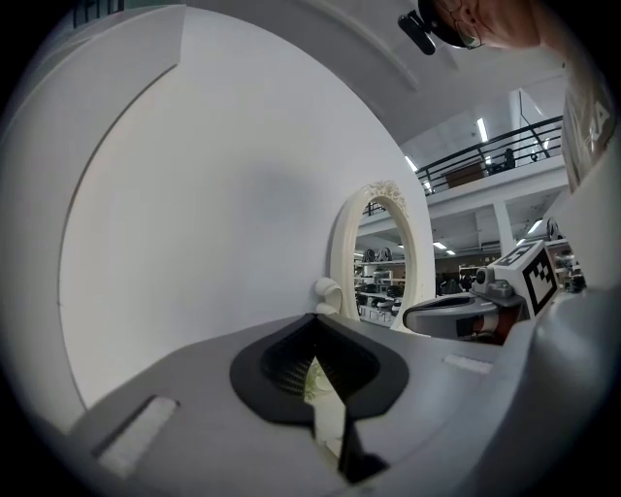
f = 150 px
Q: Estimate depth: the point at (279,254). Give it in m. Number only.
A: 0.344
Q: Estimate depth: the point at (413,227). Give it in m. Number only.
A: 0.651
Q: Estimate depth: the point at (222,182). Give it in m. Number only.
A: 0.293
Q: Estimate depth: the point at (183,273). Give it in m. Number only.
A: 0.230
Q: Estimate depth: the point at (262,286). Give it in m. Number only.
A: 0.309
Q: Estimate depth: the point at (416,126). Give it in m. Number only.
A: 2.744
